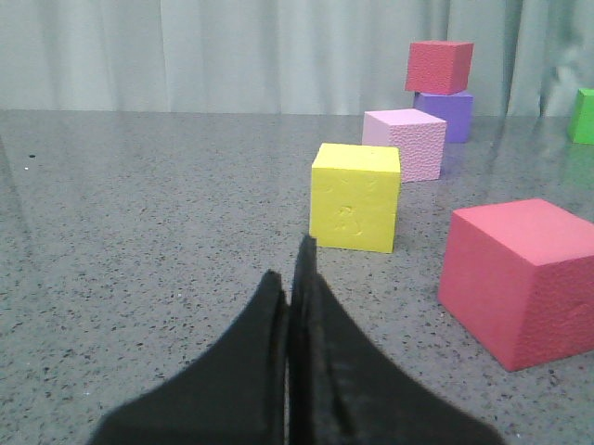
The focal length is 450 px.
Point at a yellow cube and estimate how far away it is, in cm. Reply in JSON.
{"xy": [355, 178], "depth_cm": 30.5}
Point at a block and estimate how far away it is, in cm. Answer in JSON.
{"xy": [516, 283], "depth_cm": 20.8}
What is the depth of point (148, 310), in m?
0.26
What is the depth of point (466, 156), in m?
0.54
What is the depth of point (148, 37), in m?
0.71
